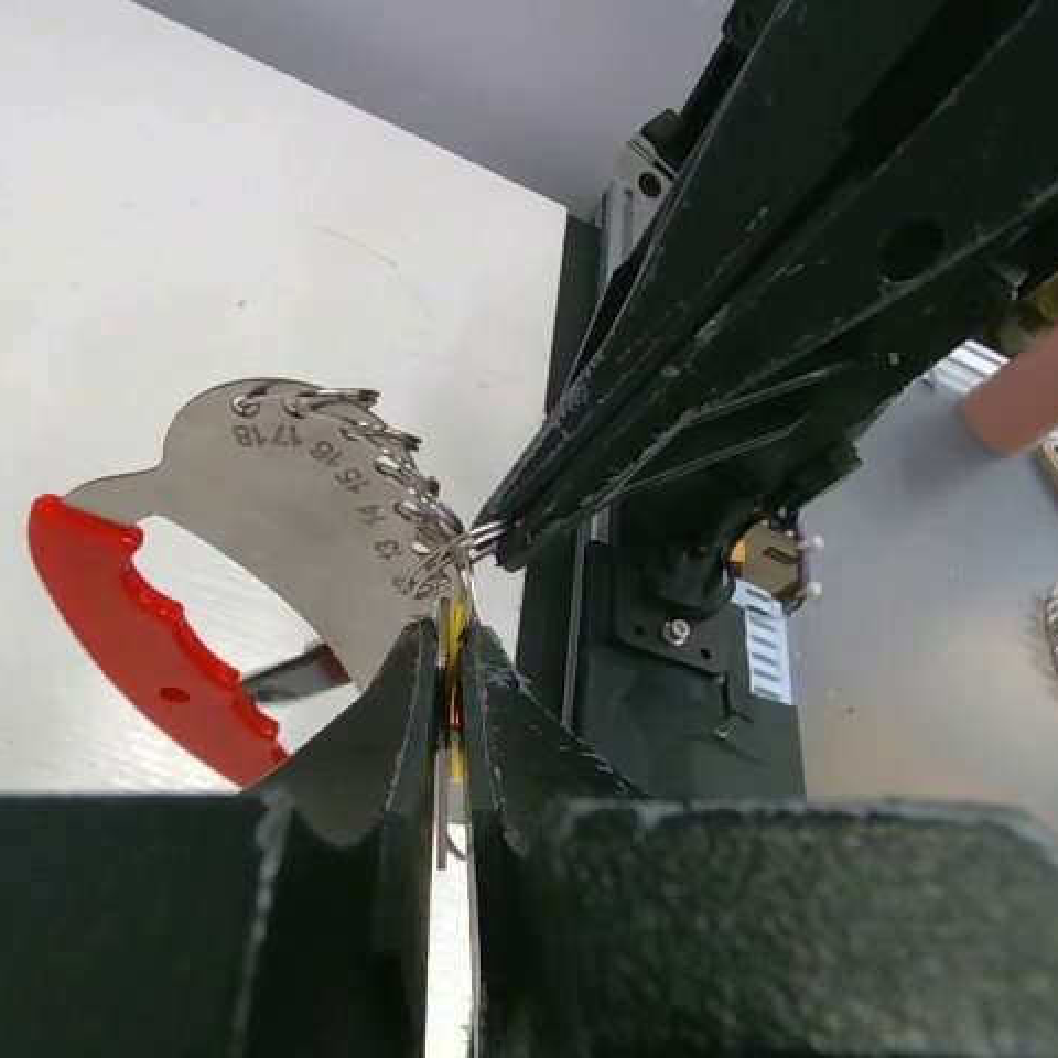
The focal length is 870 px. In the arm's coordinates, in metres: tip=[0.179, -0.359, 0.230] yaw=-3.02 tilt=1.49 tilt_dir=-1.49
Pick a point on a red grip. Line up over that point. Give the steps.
Red grip: at (133, 629)
Going straight down, the gripper lands at: (223, 893)
Gap right in the picture ≈ -0.052 m
Gap up in the picture ≈ 0.015 m
Picture right, in the arm's axes = (cos(yaw), sin(yaw)) = (cos(-3.02), sin(-3.02)) = (-0.993, -0.121)
Picture up, in the arm's axes = (-sin(yaw), cos(yaw)) = (0.121, -0.993)
Move = gap right × picture right + gap up × picture up = -0.052 × (-0.993, -0.121) + 0.015 × (0.121, -0.993) = (0.053, -0.009) m
New position = tip + move = (0.179, -0.359) + (0.053, -0.009) = (0.232, -0.368) m
Length of the move = √(0.053² + (-0.009)²) = 0.054 m
Lined up before the move (within 0.02 m)? 0.054 ≥ 0.02, so no
